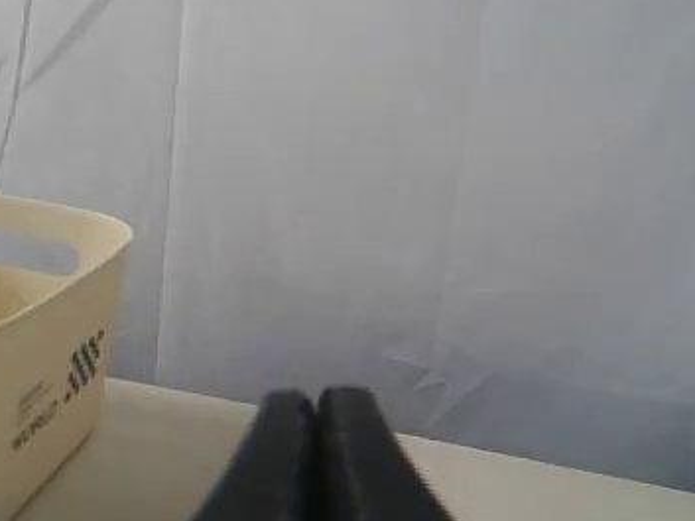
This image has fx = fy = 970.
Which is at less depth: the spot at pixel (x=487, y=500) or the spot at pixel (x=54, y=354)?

The spot at pixel (x=54, y=354).

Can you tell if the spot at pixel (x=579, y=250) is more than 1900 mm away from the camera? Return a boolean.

False

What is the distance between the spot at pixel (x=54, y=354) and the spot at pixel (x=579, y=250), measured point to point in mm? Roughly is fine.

426 mm.

